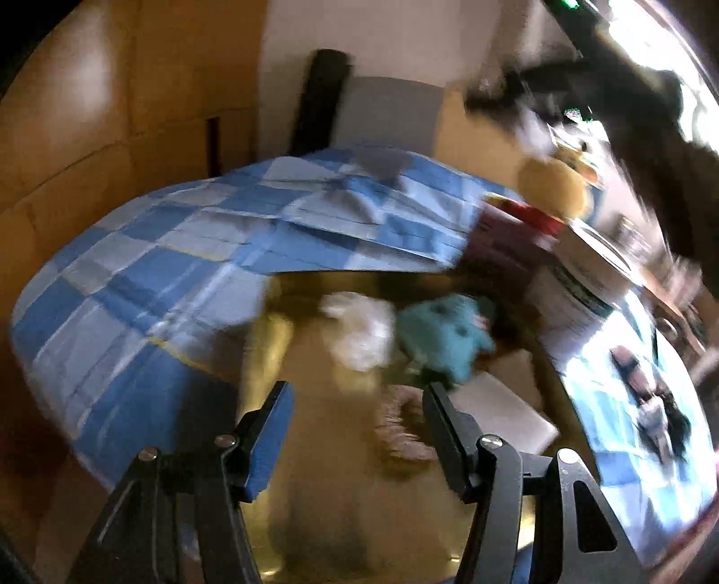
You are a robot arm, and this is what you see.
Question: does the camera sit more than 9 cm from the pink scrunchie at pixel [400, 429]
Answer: Yes.

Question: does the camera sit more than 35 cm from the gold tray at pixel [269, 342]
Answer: No.

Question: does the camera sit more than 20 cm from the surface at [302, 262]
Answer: Yes.

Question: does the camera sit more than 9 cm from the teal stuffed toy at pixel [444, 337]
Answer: Yes.

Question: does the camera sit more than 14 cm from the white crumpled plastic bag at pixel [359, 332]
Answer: Yes.

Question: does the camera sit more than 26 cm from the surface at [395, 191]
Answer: Yes.

